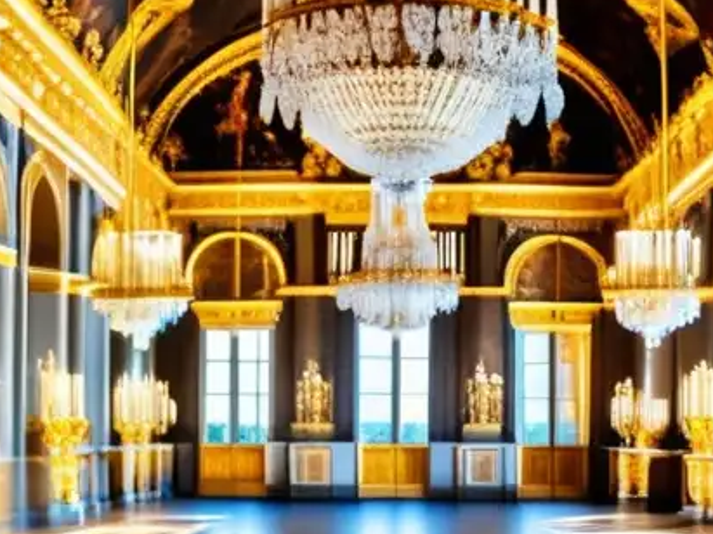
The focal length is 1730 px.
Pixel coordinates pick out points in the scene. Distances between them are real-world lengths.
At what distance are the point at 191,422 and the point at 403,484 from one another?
4.10 meters

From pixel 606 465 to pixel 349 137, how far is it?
21651 mm

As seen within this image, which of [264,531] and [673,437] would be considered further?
[673,437]

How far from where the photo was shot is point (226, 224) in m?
32.6

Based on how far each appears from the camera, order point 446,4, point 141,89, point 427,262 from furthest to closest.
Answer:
point 141,89
point 427,262
point 446,4

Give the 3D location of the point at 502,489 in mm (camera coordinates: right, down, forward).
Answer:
(2665, 4071, 31660)

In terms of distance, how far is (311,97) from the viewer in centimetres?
1088

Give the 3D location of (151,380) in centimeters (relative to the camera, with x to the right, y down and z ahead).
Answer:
(-342, 190, 2898)

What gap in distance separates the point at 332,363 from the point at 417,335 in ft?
5.53

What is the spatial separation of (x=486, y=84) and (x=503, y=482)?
21695mm

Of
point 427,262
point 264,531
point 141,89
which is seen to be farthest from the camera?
point 141,89

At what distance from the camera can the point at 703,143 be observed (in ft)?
84.9

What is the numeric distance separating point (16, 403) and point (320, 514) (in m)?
6.01

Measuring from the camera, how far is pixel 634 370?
104 feet

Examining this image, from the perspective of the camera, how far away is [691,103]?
1034 inches

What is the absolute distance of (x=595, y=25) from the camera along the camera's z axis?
96.6 feet

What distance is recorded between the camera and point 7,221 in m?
21.0

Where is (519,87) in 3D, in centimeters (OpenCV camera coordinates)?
(105, -115, 1105)

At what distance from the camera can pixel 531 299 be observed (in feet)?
107

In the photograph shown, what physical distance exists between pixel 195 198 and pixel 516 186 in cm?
603

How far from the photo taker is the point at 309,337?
3203 cm

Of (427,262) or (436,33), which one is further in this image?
(427,262)
